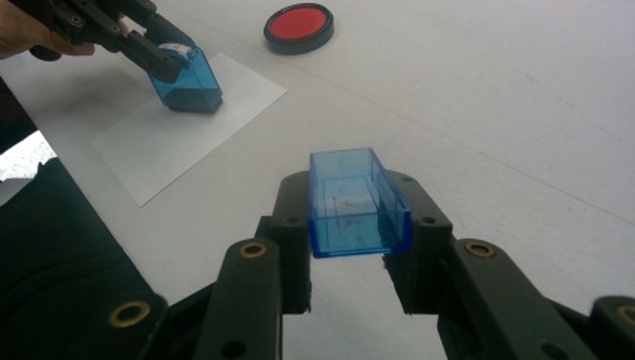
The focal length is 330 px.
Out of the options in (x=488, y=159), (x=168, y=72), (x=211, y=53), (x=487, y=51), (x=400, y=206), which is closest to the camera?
(x=400, y=206)

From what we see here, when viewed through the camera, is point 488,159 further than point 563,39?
No

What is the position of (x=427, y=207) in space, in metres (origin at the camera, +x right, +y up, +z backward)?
(0.028, -0.007, -0.082)

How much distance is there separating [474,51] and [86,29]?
0.967ft

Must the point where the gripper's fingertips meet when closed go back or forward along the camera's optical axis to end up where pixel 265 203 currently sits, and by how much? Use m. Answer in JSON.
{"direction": "forward", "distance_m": 0.105}

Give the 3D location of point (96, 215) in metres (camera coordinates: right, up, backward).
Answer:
(-0.167, -0.026, -0.245)

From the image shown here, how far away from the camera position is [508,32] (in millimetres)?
272

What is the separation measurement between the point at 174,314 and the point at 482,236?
168 mm

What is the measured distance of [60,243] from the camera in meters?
0.231

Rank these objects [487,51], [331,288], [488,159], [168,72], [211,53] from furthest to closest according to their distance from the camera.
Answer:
[211,53] > [487,51] > [168,72] > [488,159] > [331,288]

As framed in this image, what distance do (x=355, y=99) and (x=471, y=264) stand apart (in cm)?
20.8

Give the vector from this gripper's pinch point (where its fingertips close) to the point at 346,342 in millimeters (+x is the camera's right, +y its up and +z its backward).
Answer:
(6, -73, -49)

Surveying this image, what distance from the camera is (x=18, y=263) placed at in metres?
0.221

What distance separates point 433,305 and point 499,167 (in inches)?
6.11

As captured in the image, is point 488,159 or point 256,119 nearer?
point 488,159

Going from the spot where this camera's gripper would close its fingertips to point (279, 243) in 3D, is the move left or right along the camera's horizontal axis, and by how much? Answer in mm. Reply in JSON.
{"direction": "left", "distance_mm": 18}

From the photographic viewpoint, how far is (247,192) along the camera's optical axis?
22.4cm

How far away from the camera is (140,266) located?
0.678 ft

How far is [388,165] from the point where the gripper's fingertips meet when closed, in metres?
0.113

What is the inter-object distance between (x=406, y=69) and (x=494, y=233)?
0.152 m

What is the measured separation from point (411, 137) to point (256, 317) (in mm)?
197

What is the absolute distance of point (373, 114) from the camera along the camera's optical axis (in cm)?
24.5

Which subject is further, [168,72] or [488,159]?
[168,72]

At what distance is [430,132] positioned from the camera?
0.226 metres

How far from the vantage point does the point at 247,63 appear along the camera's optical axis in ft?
1.017

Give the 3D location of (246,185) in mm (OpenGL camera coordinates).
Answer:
(-49, -3, -228)

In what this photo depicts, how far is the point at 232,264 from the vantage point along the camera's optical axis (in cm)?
6.6
